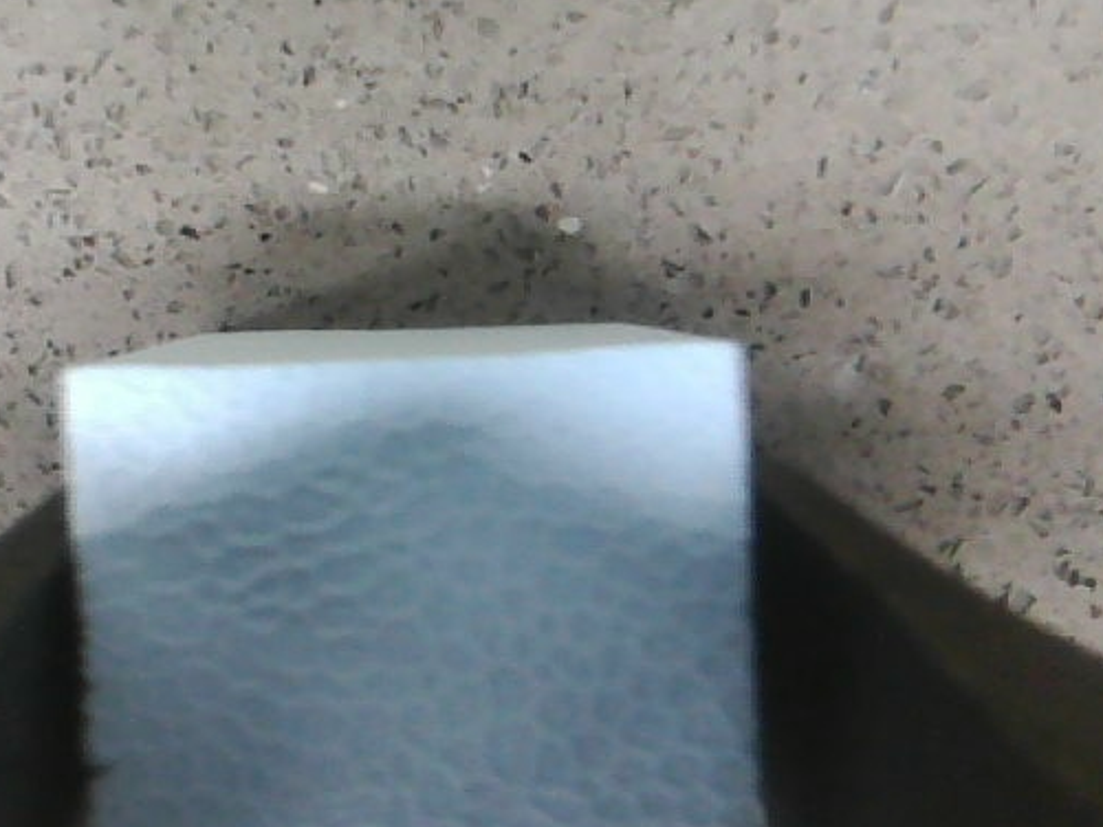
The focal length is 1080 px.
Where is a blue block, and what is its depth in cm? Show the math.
Location: (417, 577)
Opposite edges: (85, 607), (747, 591)
Size in the image = sqrt((747 - 85)^2 + (607 - 591)^2) = 662 px
True size: about 5.7 cm
Depth = focal length * true size / size in the image = 1080 * 5.7 / 662 = 9.3 cm
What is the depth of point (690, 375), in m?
0.094
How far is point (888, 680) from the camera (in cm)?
8.1
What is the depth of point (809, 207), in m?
0.155
